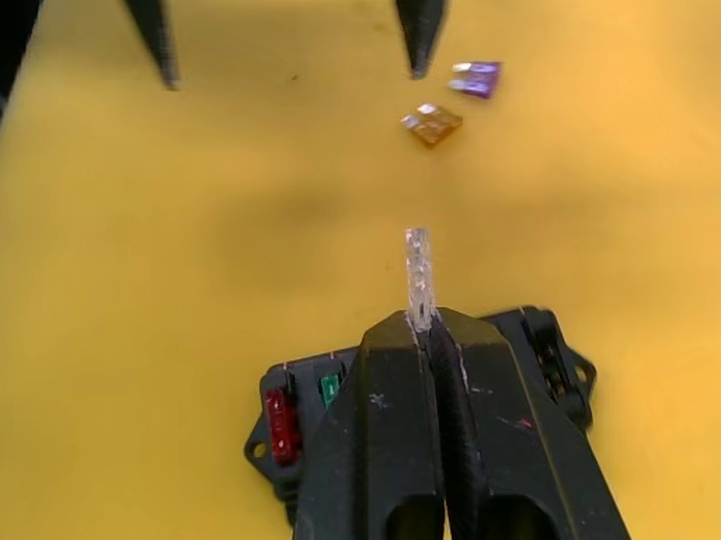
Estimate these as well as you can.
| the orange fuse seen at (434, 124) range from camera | 21.5 cm |
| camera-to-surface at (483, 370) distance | 7.2 cm |
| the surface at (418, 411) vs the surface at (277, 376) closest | the surface at (418, 411) |
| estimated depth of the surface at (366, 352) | 7.6 cm |
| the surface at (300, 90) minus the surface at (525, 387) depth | 16.0 cm |
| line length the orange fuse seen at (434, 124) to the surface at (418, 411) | 16.9 cm |
